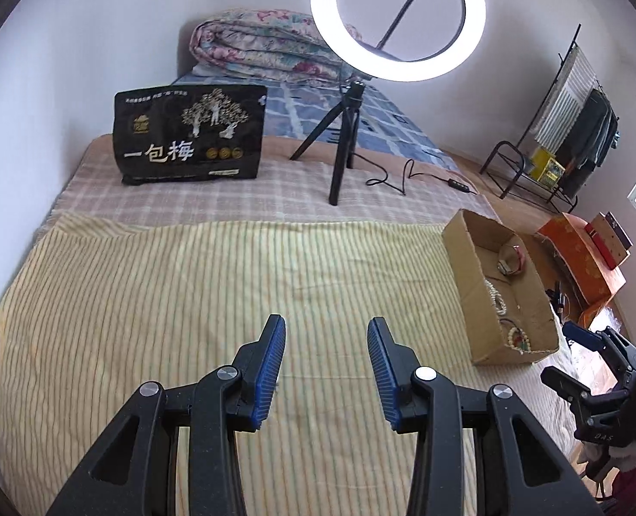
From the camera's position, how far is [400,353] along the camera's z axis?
0.290 ft

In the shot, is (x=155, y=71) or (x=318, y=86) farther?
(x=318, y=86)

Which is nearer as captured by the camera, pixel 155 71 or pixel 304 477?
pixel 304 477

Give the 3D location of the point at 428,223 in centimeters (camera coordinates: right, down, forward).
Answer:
(20.3, -6.4, 45.6)

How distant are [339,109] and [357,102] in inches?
1.28

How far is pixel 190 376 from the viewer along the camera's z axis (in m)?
0.203

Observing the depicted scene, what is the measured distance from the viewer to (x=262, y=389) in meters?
0.075

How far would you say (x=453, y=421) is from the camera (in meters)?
0.053

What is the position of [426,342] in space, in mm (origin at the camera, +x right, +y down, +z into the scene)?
(131, 102, 291)

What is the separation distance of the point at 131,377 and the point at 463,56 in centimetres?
57.8

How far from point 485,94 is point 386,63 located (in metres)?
1.852

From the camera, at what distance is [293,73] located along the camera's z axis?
0.887 meters

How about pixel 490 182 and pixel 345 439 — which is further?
pixel 490 182

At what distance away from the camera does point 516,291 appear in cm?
38.8

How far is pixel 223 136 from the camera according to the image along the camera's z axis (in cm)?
34.1

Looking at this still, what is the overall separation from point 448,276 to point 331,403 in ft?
0.862

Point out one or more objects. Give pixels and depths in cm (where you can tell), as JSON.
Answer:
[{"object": "folded quilt", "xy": [263, 44], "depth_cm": 75.6}, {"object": "orange box", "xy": [582, 259]}]

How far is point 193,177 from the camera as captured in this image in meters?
0.363
